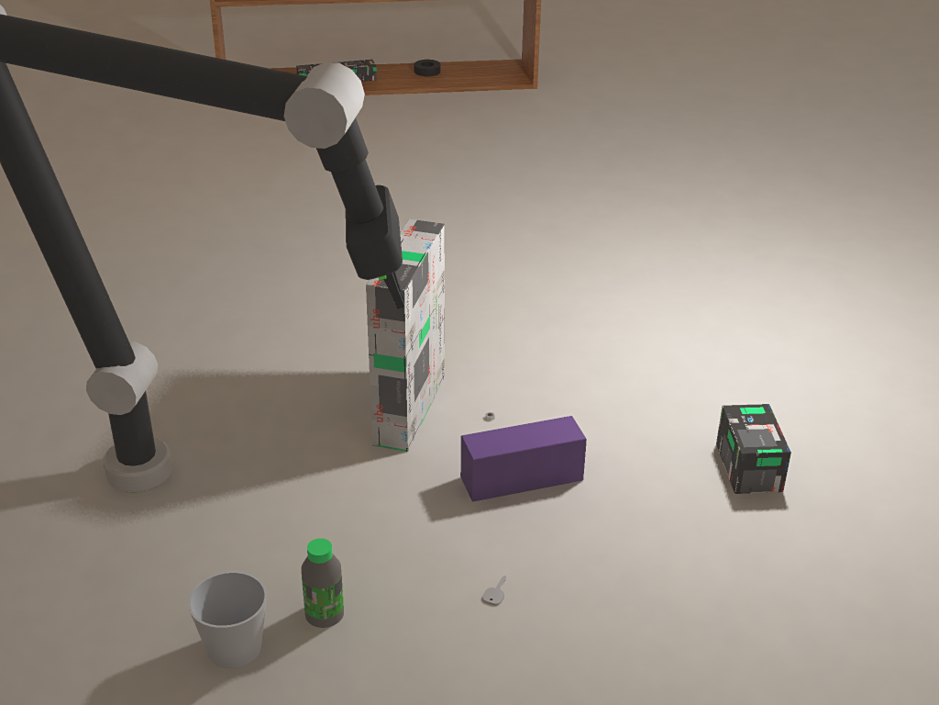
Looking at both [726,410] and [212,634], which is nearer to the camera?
[212,634]

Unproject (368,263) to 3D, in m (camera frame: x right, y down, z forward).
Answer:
(-0.116, -0.101, 1.410)

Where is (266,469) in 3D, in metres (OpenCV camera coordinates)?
(-0.292, 0.168, 1.778)

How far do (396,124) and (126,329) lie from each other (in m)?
0.953

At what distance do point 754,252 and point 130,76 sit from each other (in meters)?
1.320

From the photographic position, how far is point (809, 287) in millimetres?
2218

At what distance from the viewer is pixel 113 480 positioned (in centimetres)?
172.6

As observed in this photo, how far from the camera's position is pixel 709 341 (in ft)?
6.791

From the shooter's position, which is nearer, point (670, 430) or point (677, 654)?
point (677, 654)

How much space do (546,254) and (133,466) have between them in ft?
2.992

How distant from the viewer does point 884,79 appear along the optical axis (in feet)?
10.022

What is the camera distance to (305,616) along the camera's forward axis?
5.035 ft

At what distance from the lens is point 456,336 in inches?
81.61

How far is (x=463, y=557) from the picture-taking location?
1631mm

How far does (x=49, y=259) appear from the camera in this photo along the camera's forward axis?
1.555m

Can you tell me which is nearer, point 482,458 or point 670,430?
point 482,458

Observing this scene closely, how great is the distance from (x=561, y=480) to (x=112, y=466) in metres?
0.630

